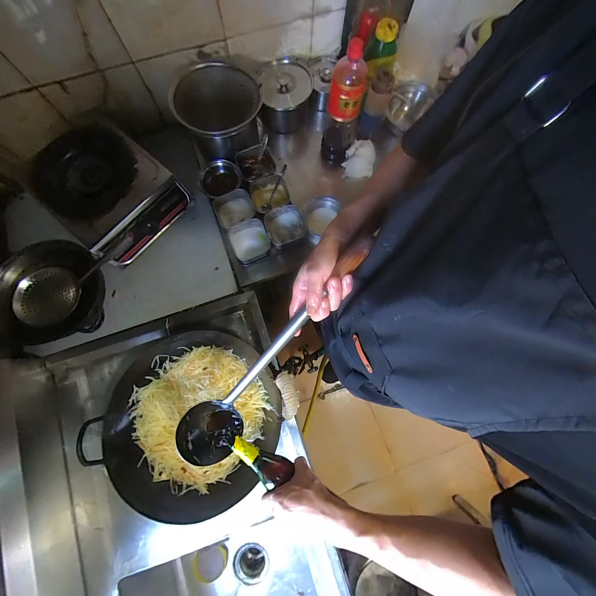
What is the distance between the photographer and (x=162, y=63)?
0.730 m

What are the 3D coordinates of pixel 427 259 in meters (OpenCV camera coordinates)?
(0.136, -0.041, 0.269)

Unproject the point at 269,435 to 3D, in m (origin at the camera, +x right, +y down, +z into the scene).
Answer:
(-0.069, 0.326, 0.610)

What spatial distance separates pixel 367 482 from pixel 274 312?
1.127 m

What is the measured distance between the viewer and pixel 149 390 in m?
0.645

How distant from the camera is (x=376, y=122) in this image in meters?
0.813

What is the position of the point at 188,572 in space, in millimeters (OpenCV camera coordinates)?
(-386, 965, 902)

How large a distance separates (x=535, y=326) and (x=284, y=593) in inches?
47.71

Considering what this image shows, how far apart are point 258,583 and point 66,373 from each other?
3.076 ft

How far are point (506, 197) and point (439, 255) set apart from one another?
6.9 centimetres

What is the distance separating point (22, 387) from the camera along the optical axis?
0.663m

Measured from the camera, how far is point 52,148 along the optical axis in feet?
2.269

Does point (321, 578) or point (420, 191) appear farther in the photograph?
point (321, 578)

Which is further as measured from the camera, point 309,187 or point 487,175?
point 309,187

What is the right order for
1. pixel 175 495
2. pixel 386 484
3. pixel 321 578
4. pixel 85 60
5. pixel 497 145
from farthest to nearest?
pixel 386 484 > pixel 321 578 > pixel 85 60 > pixel 175 495 > pixel 497 145

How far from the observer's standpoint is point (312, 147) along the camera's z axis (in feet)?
2.917

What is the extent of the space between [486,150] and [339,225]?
0.691 ft

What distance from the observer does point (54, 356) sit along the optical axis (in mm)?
709

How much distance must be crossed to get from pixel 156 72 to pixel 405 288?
0.984m

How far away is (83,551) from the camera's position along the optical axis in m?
0.632

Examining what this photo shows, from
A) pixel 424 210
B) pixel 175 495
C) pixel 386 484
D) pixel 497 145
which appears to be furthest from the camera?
pixel 386 484

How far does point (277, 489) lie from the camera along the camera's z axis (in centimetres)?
45.9

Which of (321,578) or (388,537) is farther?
(321,578)
